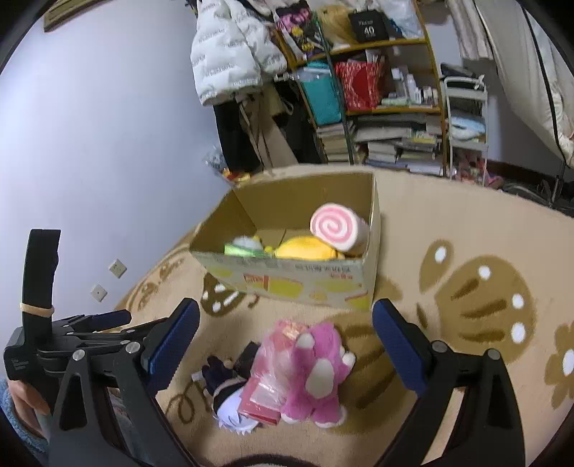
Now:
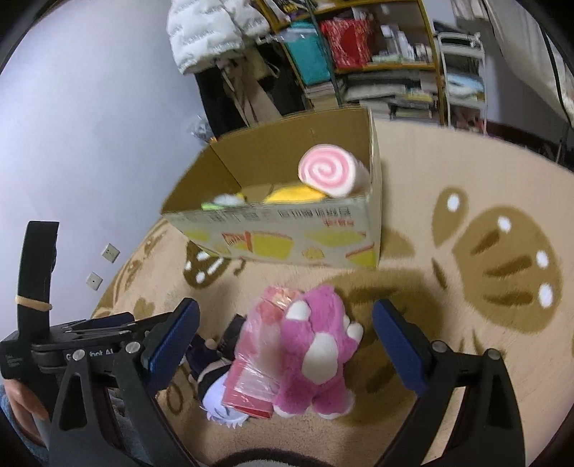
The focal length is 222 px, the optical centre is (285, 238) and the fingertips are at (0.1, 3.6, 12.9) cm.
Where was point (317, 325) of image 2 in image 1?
[319, 353]
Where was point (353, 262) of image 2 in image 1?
[351, 304]
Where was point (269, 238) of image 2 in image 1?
[283, 281]
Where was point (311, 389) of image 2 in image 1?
[312, 402]
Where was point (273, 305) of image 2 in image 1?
[284, 335]
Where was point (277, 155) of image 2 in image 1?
[292, 206]
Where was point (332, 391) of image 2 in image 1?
[327, 405]
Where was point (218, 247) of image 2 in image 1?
[237, 284]
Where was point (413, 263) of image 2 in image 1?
[400, 306]
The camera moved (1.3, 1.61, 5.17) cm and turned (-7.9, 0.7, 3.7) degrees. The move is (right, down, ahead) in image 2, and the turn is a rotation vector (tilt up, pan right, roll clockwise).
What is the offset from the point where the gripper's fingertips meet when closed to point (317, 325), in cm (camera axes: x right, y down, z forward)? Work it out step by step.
In image 1: (319, 353)
Lens distortion: too large to triangulate
Estimated depth ≈ 16.7 cm
Right of the camera ≈ 2.5 cm
Down from the camera ≈ 7.0 cm
From the fingertips = (right, down, depth) − fingertips = (2.5, 7.0, 16.7) − (0.1, 3.6, 12.9) = (2.4, 3.4, 3.8) cm
If I closed now, would that point be between the fingertips? no
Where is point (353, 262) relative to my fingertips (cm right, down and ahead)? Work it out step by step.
In image 1: (351, 304)
Lens distortion: small
Corrected for the turn = (351, 304) rotated by (7.9, -0.7, -3.7) degrees = (349, 268)
Parallax in y = 268 − 262 = 6 px, too small to triangulate
Estimated depth ≈ 21.8 cm
Right of the camera ≈ 6.9 cm
Down from the camera ≈ 2.4 cm
From the fingertips = (right, down, depth) − fingertips = (6.9, 2.4, 21.8) − (0.1, 3.6, 12.9) = (6.8, -1.2, 8.9) cm
If I closed now, would that point be between the fingertips? no
